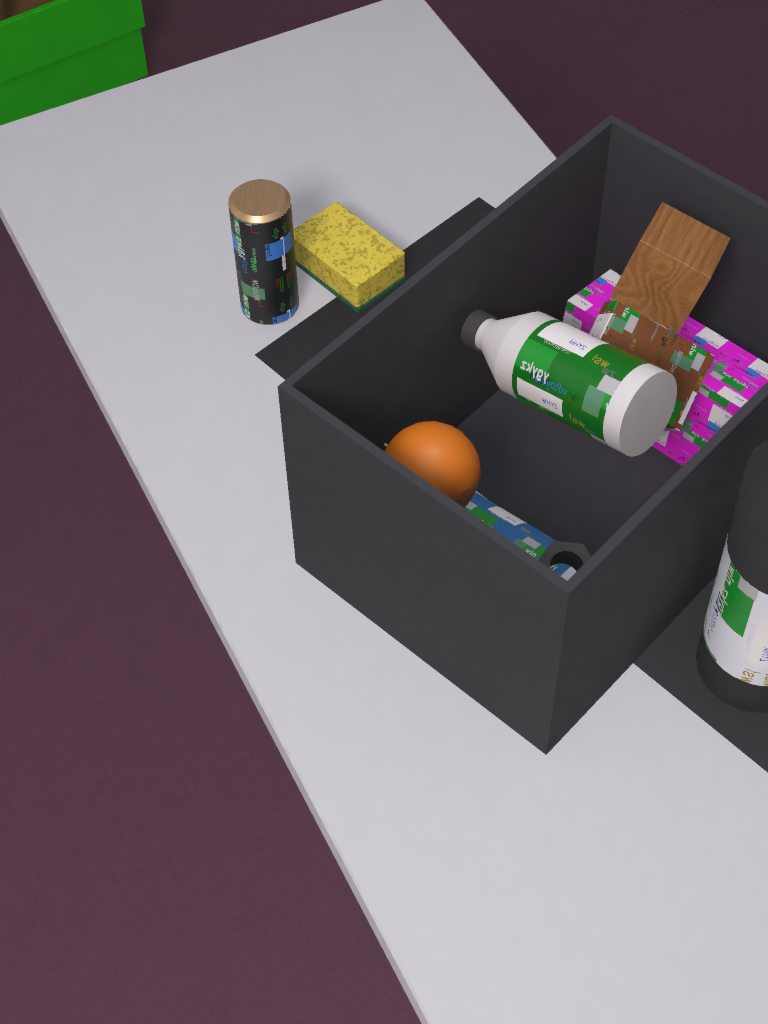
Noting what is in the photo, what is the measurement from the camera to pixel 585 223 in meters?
1.373

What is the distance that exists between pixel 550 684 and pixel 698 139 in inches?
80.54

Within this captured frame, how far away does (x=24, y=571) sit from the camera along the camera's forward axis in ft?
8.002

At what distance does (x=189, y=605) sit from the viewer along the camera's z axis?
2.400 m

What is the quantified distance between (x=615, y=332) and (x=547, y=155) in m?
0.397

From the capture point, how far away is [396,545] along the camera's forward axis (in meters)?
1.176

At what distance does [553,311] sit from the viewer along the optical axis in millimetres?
1424

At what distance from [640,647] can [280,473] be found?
0.338m

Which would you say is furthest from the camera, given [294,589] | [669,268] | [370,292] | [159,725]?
[159,725]

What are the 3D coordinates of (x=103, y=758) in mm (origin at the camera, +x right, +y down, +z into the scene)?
(-386, 339, 2255)

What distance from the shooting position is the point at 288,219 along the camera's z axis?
1392 mm

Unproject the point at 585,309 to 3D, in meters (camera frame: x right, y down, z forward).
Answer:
(0.166, -0.167, 1.350)

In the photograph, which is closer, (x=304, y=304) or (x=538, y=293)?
(x=538, y=293)

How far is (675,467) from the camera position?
1.375 m

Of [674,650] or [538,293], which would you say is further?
[538,293]

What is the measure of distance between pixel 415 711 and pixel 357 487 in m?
0.194

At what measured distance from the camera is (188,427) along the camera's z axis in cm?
141.3
